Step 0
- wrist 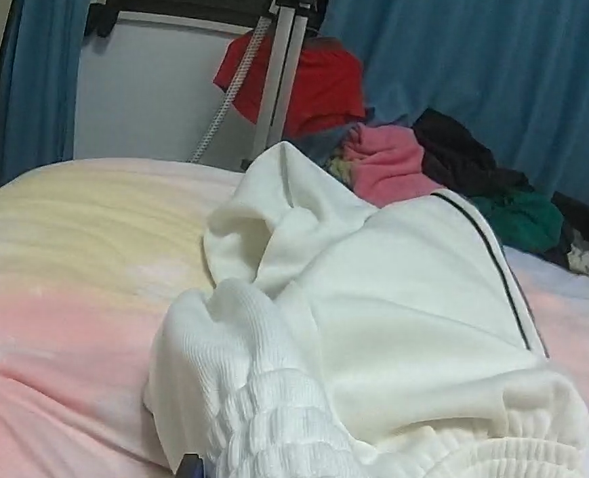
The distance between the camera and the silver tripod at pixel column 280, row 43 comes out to 1.12 m.
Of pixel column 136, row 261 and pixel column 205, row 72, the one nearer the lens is pixel column 136, row 261.
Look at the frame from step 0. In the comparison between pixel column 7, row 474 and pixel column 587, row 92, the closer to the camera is pixel column 7, row 474.
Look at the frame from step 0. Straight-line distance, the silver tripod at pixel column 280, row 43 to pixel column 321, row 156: 0.49 m.
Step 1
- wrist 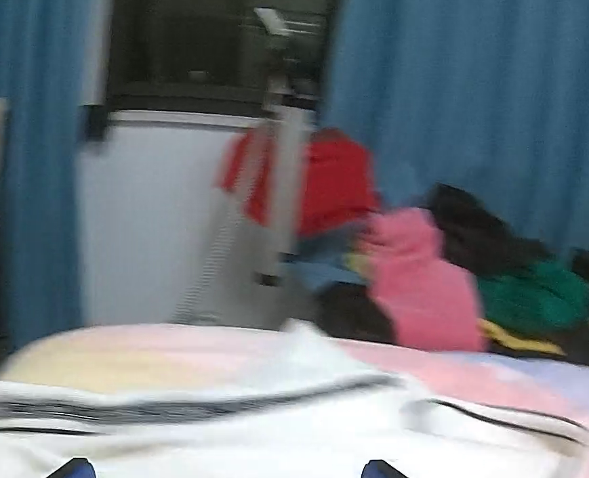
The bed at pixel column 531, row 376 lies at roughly 0.64 m from the camera.
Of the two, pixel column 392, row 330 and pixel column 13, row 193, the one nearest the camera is pixel column 392, row 330.
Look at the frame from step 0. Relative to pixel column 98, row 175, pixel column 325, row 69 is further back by 0.78 m.
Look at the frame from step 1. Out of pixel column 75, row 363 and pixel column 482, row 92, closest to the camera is pixel column 75, row 363.
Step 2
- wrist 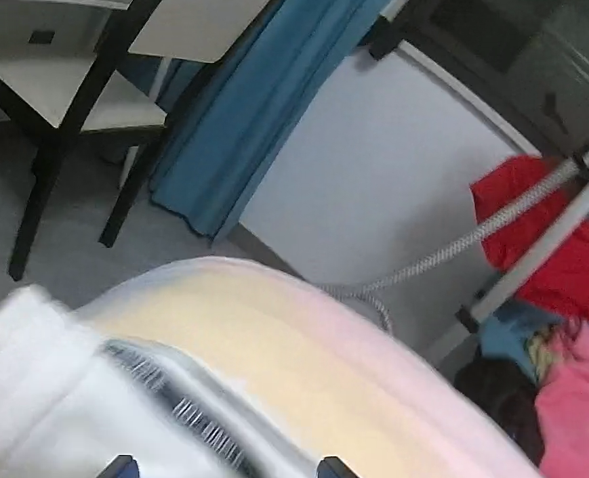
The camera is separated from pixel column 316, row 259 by 1.67 m.
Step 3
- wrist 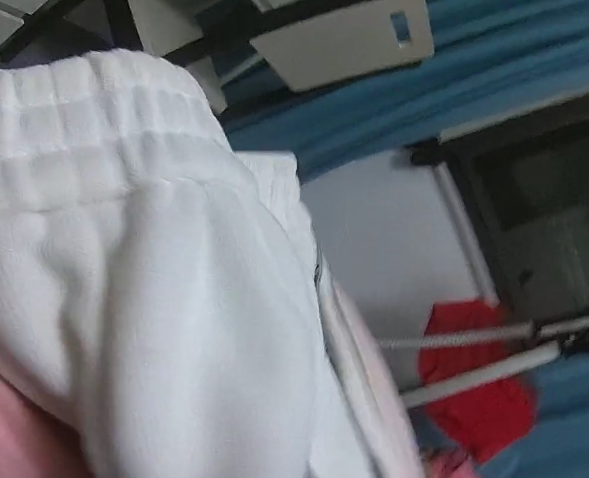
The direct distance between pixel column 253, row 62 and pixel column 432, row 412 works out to 1.18 m.
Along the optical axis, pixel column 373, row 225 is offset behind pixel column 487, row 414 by 0.49 m.
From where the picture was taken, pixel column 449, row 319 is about 1.30 m away.
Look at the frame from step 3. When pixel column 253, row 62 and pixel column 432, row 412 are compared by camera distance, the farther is pixel column 253, row 62.
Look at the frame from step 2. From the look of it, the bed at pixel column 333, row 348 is 0.37 m from the camera.
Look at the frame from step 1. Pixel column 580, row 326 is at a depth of 1.23 m.
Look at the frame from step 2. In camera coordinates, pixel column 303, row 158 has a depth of 1.60 m.
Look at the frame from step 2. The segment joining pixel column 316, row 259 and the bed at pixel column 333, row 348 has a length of 1.30 m.
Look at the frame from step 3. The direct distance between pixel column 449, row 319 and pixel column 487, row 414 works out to 0.27 m.
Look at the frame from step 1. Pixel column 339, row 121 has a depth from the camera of 1.57 m.
